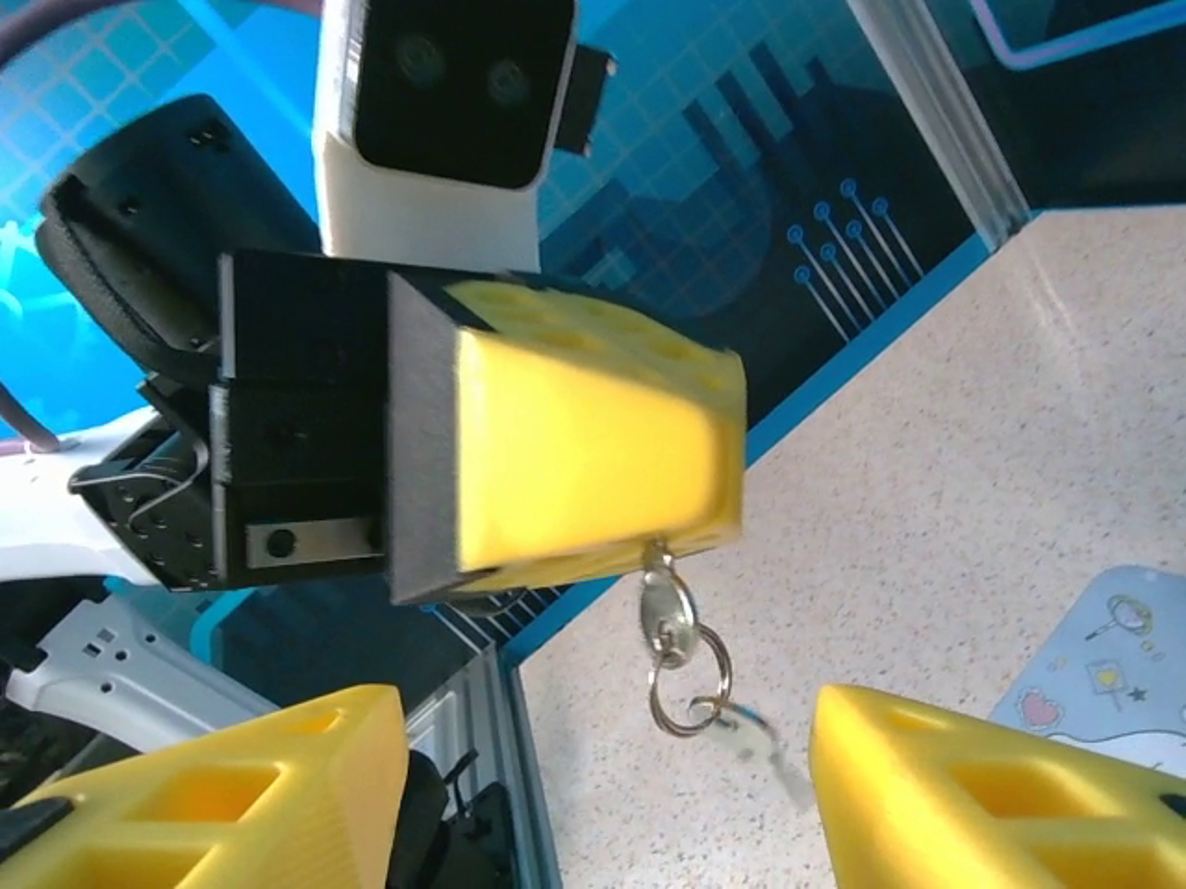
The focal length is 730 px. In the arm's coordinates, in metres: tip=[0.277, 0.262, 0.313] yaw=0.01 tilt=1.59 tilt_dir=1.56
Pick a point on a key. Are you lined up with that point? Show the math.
Key: pixel (666, 615)
Spot straight below the gripper: below the picture
Offset right in the picture: about 0.010 m
Offset up in the picture: about 0.015 m
Picture right, in the arm's axes = (cos(yaw), sin(yaw)) = (cos(0.01), sin(0.01)) = (1.000, 0.010)
Picture up, in the arm's axes = (-sin(yaw), cos(yaw)) = (-0.010, 1.000)
Move = offset right * picture right + offset up * picture up = 0.010 * (1.000, 0.010) + 0.015 * (-0.010, 1.000) = (0.010, 0.015) m
New position = tip + move = (0.277, 0.262) + (0.010, 0.015) = (0.287, 0.277) m
Length of the move = sqrt(0.010^2 + 0.015^2) = 0.018 m
Lined up (within 0.02 m)? 0.018 < 0.02, so yes
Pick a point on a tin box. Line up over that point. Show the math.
Tin box: pixel (1114, 649)
Spot straight below the gripper: below the picture
Offset right in the picture: about 0.089 m
Offset up in the picture: about 0.160 m
Picture right, in the arm's axes = (cos(yaw), sin(yaw)) = (cos(0.01), sin(0.01)) = (1.000, 0.010)
Picture up, in the arm's axes = (-sin(yaw), cos(yaw)) = (-0.010, 1.000)
Move = offset right * picture right + offset up * picture up = 0.089 * (1.000, 0.010) + 0.160 * (-0.010, 1.000) = (0.087, 0.161) m
New position = tip + move = (0.277, 0.262) + (0.087, 0.161) = (0.364, 0.423) m
Length of the move = sqrt(0.087^2 + 0.161^2) = 0.183 m
Lined up already (within 0.02 m)? 0.183 >= 0.02, so no
